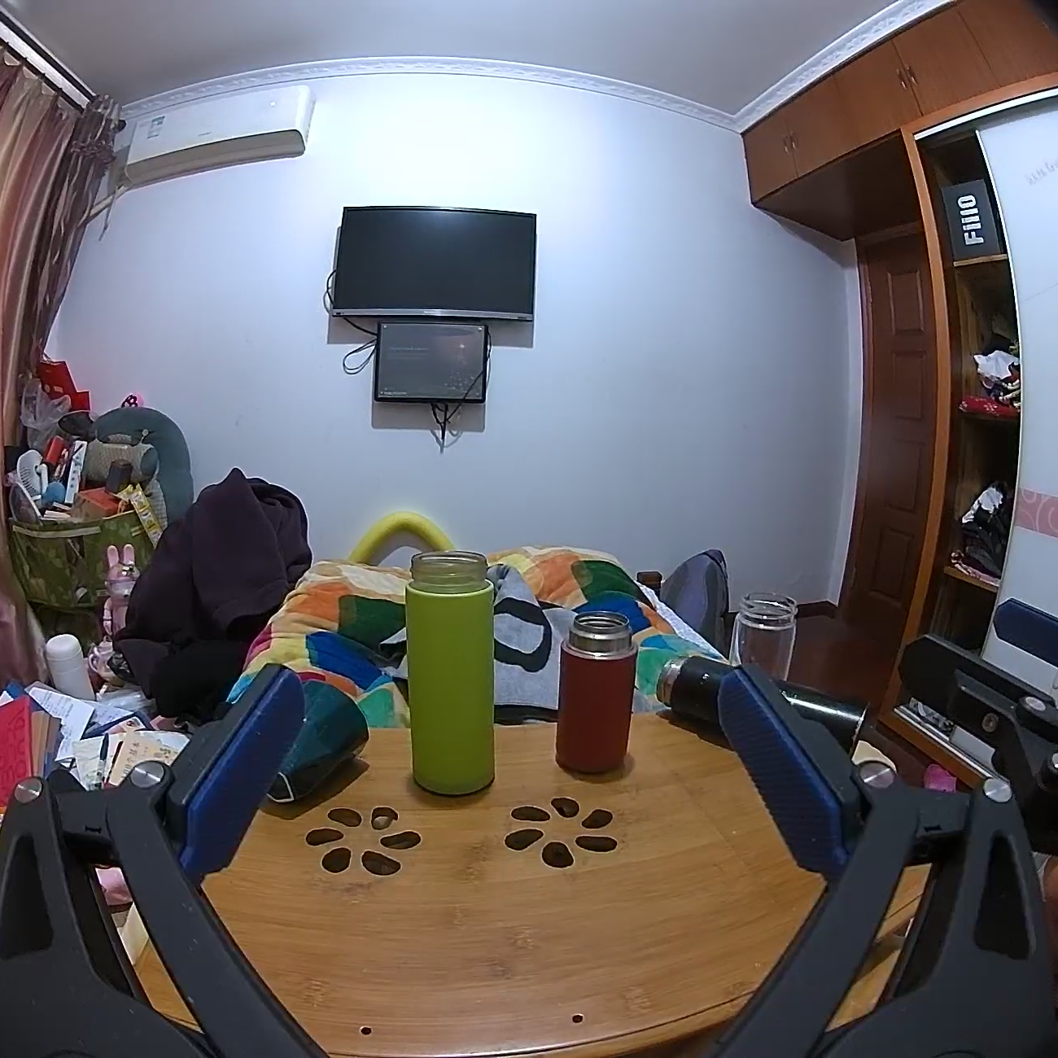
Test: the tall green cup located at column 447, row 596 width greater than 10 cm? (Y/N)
N
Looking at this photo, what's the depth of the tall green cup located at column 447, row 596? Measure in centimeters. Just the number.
32.4
